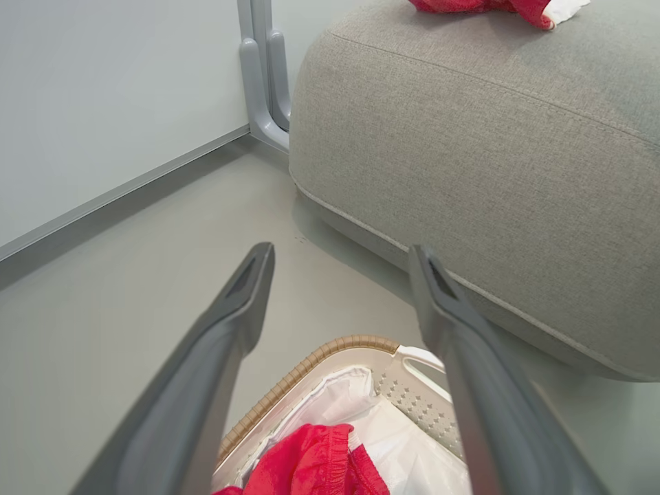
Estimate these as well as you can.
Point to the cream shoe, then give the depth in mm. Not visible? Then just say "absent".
absent
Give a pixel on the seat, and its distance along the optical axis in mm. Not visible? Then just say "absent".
(509,172), 303 mm
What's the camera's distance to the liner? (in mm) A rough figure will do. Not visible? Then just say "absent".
321 mm.
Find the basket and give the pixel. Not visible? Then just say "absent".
(317,357)
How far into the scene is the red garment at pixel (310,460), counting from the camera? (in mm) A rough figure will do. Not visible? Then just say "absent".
267 mm.
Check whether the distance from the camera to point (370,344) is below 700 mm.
Yes.
